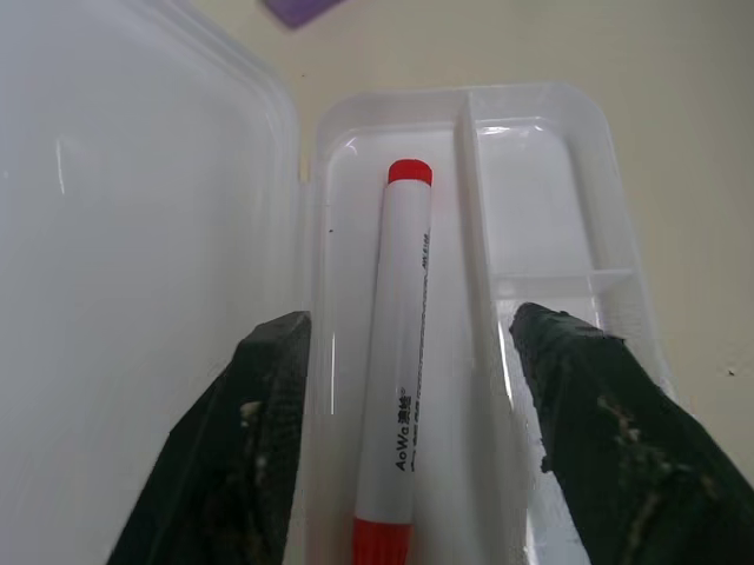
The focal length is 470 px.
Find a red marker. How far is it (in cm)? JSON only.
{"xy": [399, 354], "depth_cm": 12.9}
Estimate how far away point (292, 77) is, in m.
0.170
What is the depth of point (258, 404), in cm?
6.7
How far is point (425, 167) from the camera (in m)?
0.146
